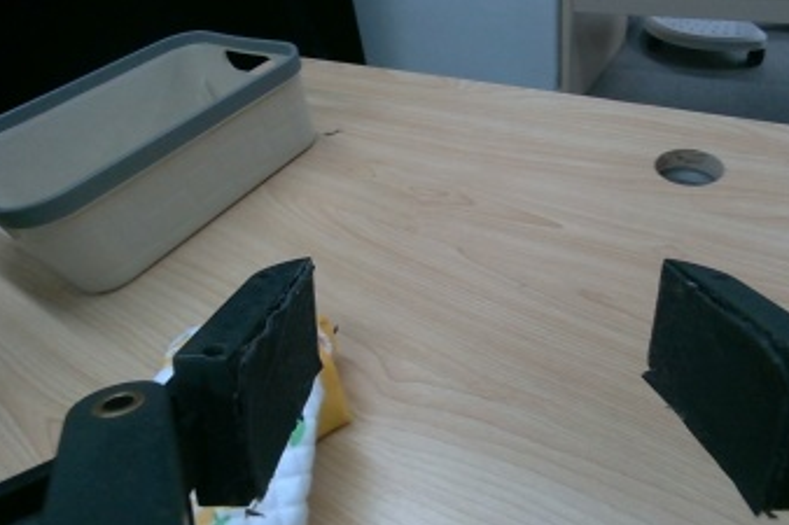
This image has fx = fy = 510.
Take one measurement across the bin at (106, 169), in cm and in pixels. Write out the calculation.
Real span ≈ 23.8 cm
Edges: (2, 227), (300, 88)
Span in pixels = sqrt((300 - 2)^2 + (227 - 88)^2) = 329 px
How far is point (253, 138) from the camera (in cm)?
42.7
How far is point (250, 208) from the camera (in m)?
0.433
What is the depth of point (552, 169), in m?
0.411
